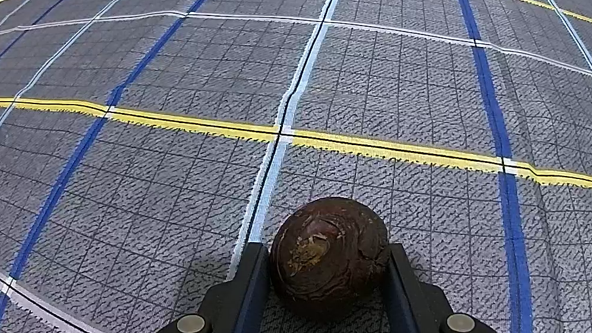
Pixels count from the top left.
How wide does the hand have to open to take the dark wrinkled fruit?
0.039 m

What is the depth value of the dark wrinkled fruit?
0.102 m

